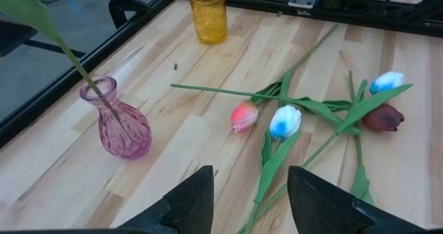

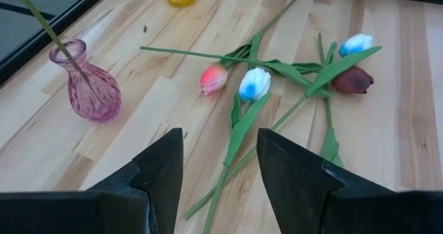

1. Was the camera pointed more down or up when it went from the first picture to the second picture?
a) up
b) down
b) down
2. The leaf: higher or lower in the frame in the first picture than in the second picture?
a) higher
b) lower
b) lower
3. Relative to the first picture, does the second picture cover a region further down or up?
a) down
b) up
a) down
